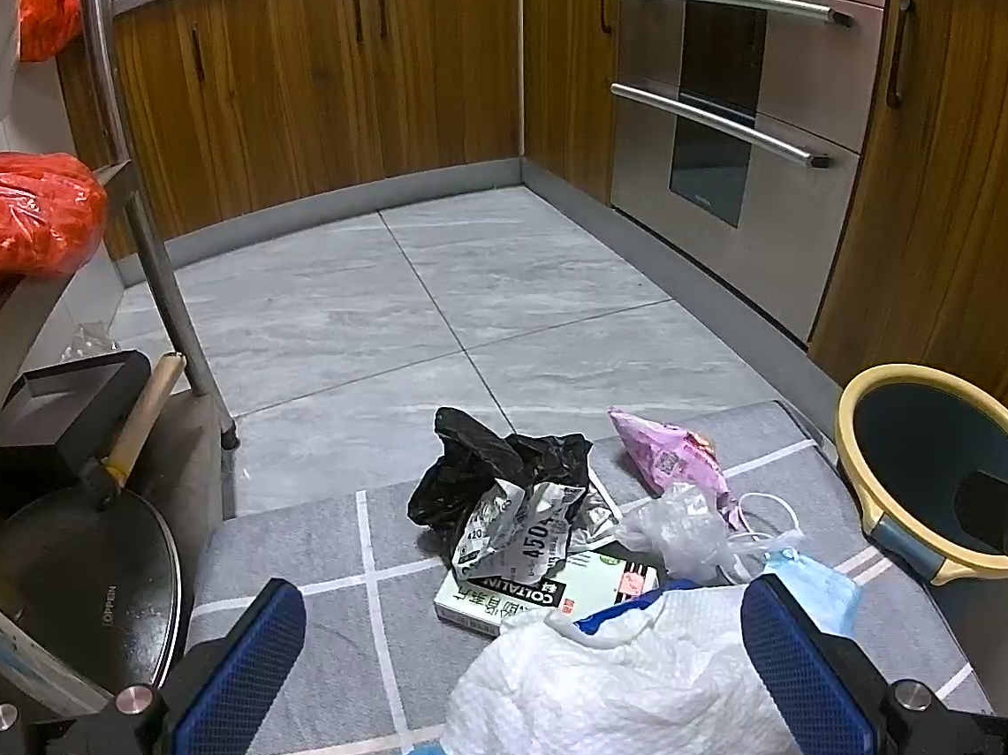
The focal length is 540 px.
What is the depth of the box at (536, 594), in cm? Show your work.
Actual size ~ 14.2 cm
Edge pixels: (435, 609), (657, 578)
Size in the image = sqrt((657 - 435)**2 + (609 - 578)**2) = 224 px
Distance = focal length * actual size / size in the image = 540 * 14.2 / 224 = 34.2 cm
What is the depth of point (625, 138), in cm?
99.5
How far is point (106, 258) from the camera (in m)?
1.093
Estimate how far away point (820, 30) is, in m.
0.481
